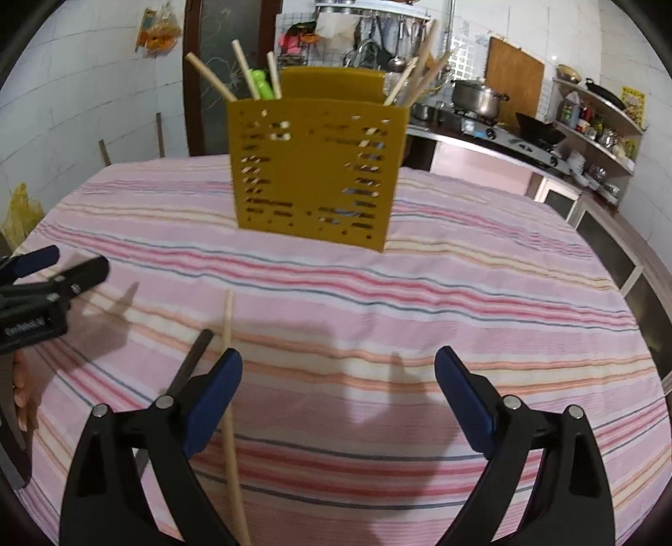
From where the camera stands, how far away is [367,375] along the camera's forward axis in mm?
145

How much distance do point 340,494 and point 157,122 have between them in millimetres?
2039

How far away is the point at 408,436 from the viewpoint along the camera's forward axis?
4.62 inches

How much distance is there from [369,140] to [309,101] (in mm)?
56

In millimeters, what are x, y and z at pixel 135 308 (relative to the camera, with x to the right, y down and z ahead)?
(-163, 26, 161)

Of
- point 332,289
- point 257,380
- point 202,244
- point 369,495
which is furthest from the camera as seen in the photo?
point 202,244

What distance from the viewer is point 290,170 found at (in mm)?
205

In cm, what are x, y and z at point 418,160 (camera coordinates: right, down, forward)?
(34.3, -48.8, 98.3)

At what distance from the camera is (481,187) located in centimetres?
38.3

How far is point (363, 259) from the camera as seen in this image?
0.221 m

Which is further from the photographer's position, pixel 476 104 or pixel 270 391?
pixel 476 104

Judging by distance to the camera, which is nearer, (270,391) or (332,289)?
(270,391)

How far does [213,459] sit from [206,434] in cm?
5.6

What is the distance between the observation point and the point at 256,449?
4.21 inches

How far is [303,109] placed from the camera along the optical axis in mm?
169

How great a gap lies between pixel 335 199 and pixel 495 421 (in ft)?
0.648

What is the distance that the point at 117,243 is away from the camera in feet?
0.705

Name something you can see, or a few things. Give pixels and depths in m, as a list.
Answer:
- dark utensil handle [191,361]: 0.139 m
- pink striped tablecloth [462,303]: 0.192 m
- pot [479,101]: 0.824 m
- wooden chopstick [229,445]: 0.105 m
- yellow perforated utensil holder [317,174]: 0.204 m
